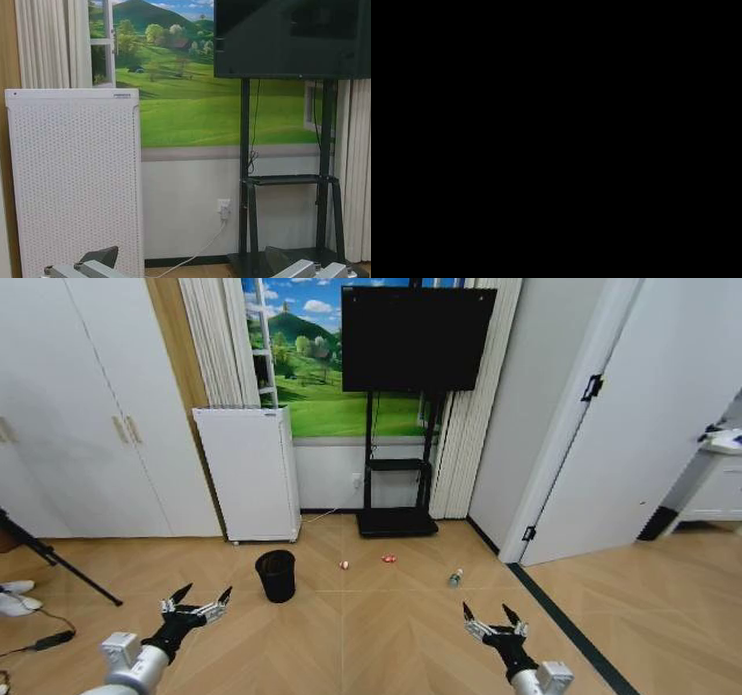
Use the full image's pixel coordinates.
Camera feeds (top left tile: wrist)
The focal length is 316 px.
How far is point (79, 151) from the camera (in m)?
1.369
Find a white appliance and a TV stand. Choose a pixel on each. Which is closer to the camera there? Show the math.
White appliance: at (75, 195), depth ≈ 139.6 cm
TV stand: at (288, 180), depth ≈ 176.9 cm
Depths: 139.6 < 176.9
Closer: white appliance
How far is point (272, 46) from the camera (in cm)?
163.8
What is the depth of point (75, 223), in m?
1.415
